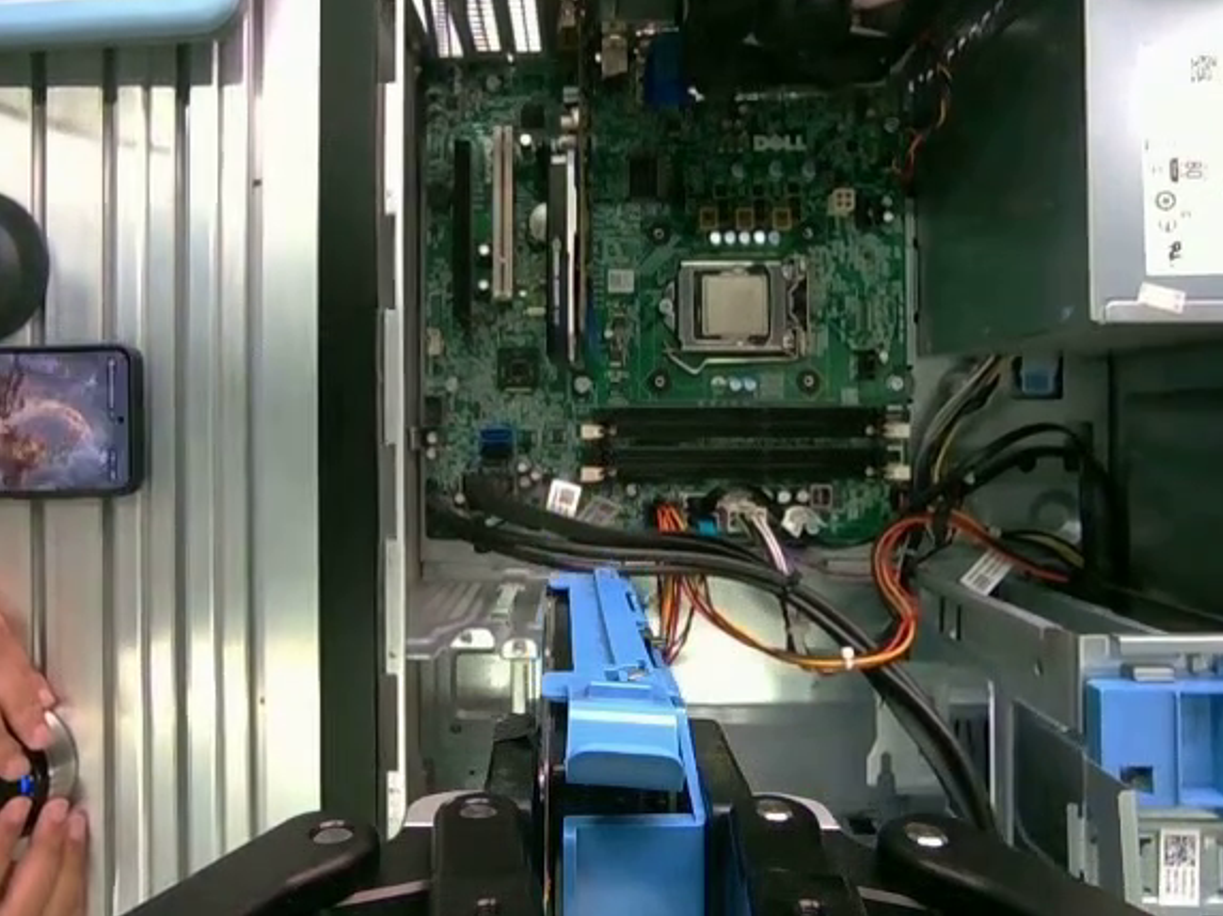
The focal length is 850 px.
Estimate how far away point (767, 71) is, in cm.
36.5
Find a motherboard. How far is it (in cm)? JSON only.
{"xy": [666, 270], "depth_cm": 42.6}
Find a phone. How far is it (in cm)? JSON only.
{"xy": [1, 419], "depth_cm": 44.0}
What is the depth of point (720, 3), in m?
0.304
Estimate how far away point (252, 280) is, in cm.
45.1
